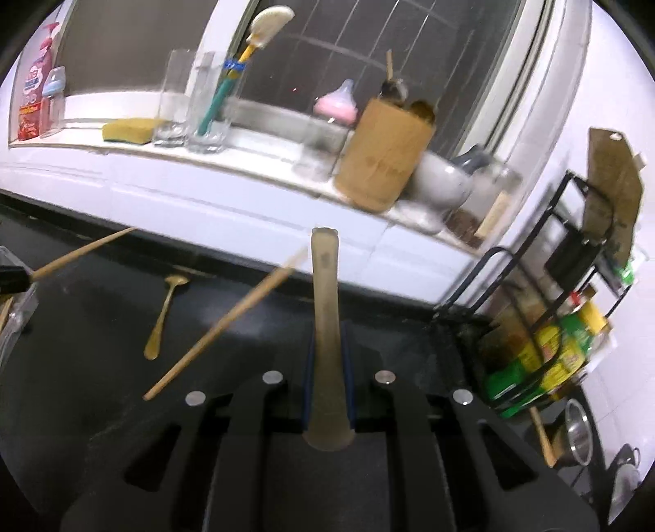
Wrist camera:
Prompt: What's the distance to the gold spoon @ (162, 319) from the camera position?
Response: 26.7 centimetres.

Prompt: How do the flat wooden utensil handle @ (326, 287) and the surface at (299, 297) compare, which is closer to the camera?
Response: The flat wooden utensil handle @ (326, 287).

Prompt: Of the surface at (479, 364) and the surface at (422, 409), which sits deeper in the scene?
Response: The surface at (479, 364).

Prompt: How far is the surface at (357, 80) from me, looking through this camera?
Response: 32.1 centimetres.

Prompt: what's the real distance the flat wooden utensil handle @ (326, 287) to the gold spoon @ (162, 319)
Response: 26.1 centimetres.

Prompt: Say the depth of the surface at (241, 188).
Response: 31.2 centimetres.

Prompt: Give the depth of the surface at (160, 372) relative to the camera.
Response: 21.4 centimetres.

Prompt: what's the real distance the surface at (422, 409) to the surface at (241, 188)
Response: 32.7 centimetres.

